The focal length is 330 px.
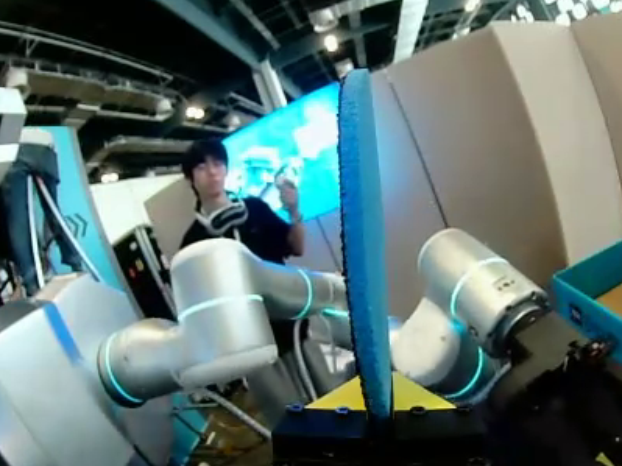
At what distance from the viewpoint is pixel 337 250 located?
88.71 inches

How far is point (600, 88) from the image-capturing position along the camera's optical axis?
1349mm

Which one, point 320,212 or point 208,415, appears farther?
point 208,415

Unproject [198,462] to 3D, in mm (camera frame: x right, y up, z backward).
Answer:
(-944, -1646, -1919)

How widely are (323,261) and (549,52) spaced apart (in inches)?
80.41

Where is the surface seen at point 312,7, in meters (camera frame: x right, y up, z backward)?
(-0.201, 4.014, -4.872)

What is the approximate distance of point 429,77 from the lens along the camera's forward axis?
165.5 centimetres

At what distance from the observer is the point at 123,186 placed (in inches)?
118.58

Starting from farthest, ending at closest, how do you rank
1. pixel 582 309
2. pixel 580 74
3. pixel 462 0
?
pixel 462 0 > pixel 580 74 > pixel 582 309

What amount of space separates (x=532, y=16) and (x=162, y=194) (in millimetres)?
6315

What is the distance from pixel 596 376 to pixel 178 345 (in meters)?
0.456

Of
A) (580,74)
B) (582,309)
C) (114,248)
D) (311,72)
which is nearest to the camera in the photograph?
(582,309)

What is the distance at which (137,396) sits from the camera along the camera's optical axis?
42.2 cm

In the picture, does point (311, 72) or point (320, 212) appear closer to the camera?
point (320, 212)

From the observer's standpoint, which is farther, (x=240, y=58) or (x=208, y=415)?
(x=240, y=58)

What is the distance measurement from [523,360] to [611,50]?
2.293 metres

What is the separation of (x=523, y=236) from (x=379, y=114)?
1.141 m

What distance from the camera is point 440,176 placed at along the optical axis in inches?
72.07

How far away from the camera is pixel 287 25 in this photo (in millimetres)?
5550

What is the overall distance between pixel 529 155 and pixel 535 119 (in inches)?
8.10

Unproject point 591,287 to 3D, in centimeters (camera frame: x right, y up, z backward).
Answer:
(75.9, -14.3, -64.8)

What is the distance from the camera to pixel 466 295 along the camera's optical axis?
0.327 m

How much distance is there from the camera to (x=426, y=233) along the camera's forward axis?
1970 mm
